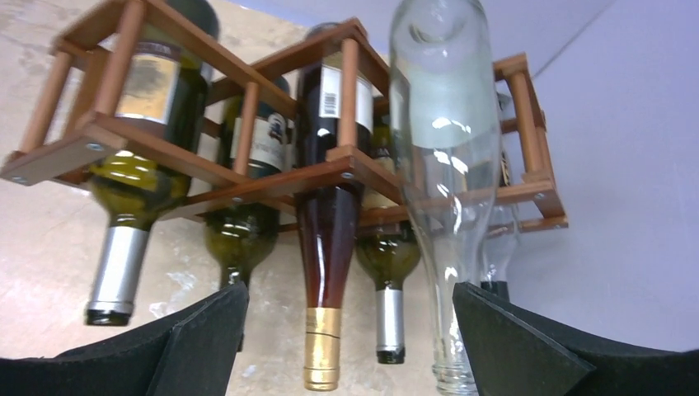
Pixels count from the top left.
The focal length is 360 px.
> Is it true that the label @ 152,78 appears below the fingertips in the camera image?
No.
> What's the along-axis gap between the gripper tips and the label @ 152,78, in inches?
7.4 inches ahead.
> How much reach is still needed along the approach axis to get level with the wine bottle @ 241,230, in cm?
Still 14.7 centimeters.
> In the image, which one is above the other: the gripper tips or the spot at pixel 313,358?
In the image, the gripper tips are above the spot at pixel 313,358.
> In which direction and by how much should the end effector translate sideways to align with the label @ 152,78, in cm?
Estimate: 15.5 centimeters to the left.
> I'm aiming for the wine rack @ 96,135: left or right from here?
It's left for the wine rack @ 96,135.
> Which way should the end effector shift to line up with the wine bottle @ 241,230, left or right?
Left, that's it.
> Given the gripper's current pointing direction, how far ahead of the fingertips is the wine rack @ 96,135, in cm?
9.5 centimeters along the approach axis.
